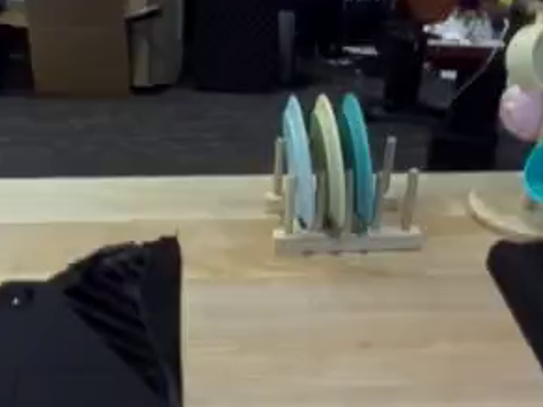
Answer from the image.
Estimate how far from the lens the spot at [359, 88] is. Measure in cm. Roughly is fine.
Maybe 345 centimeters.
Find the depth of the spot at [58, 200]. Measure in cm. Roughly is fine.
The depth is 65 centimeters.
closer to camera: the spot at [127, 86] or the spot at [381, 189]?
The spot at [381, 189] is the nearer one.
